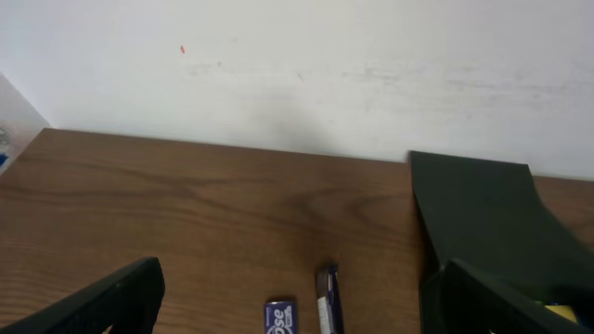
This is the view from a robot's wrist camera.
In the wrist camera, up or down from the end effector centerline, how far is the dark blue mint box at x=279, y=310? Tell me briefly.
24.3 cm down in the wrist view.
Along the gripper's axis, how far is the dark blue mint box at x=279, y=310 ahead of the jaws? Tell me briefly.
Approx. 17.9 cm.
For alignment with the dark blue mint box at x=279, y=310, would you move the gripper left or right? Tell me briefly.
Left, that's it.
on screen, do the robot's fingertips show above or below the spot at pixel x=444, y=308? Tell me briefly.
In the shot, the robot's fingertips are above the spot at pixel x=444, y=308.
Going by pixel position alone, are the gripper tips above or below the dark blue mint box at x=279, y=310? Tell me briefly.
In the photo, the gripper tips are above the dark blue mint box at x=279, y=310.
